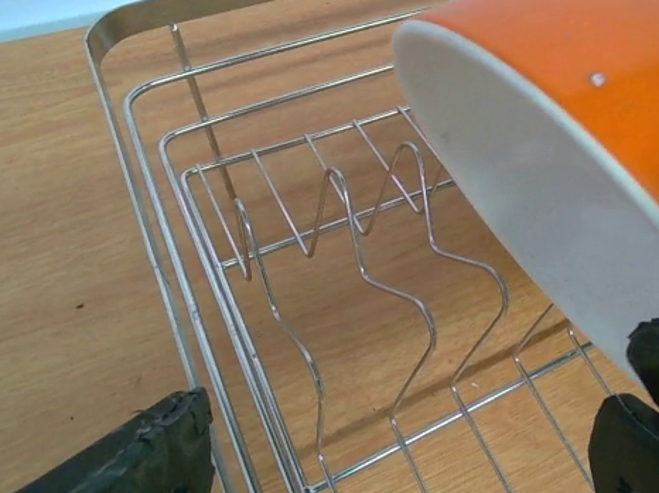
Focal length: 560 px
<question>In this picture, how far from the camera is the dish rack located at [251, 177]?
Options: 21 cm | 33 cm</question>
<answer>33 cm</answer>
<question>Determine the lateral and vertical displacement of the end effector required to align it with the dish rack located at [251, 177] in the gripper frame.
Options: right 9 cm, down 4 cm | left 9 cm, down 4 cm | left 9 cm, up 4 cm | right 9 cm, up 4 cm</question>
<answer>left 9 cm, down 4 cm</answer>
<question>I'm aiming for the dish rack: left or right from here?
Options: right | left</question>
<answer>left</answer>
